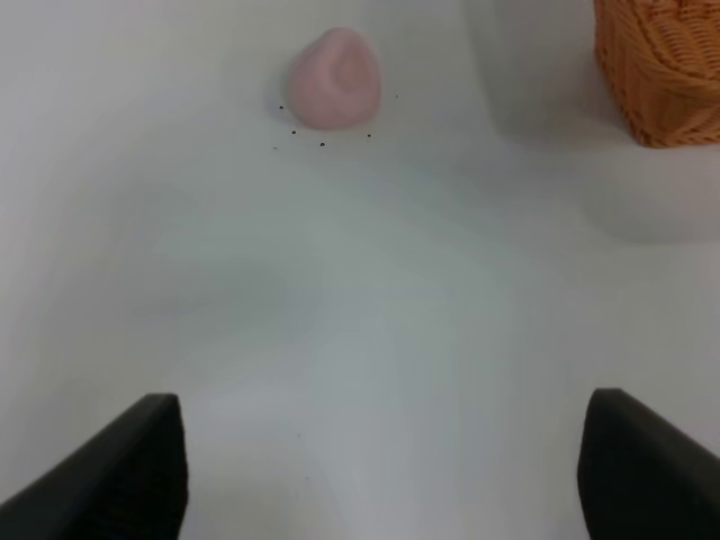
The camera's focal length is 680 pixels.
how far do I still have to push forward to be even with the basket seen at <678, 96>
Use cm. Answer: 31.7
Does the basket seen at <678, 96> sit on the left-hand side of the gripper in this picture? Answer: No.
